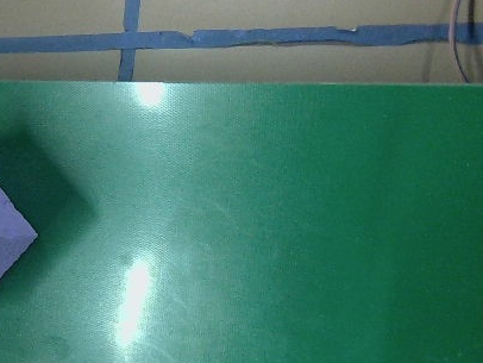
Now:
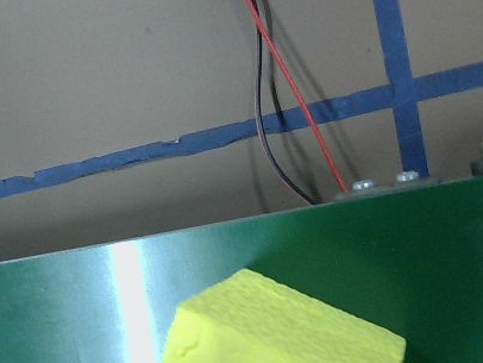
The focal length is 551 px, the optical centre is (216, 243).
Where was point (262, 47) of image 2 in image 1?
out of view
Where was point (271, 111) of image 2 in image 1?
[463, 20]
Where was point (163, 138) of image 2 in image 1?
[340, 25]
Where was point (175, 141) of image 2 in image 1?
[352, 29]
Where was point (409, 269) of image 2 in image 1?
out of view
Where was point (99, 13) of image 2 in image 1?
out of view
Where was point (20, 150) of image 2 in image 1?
[187, 6]
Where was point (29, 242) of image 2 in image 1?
hidden
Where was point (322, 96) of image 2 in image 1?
out of view
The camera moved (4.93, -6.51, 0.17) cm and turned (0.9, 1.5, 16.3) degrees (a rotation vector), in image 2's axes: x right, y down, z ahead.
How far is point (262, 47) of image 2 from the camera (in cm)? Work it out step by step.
Same point in image 1: out of view, so can't triangulate
Estimated depth ~ 25.7 cm
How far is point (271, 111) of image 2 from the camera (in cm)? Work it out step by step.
Same point in image 1: (463, 20)
Lens distortion: small
With the camera's turn undone = (463, 20) rotated by (-0.9, -1.5, -16.3) degrees = (375, -25)
Parallax in y = -25 - 111 = -136 px
Pixels from centre = -25 - 243 = -268 px
Depth = (focal length * move down - pixels from centre * move ahead) / parallax = (551 * (-6.51) - (-268) * 0.17) / (-136) = (-3587.01 - (-45.56)) / (-136) = -3541.45 / (-136) = 26.0 cm
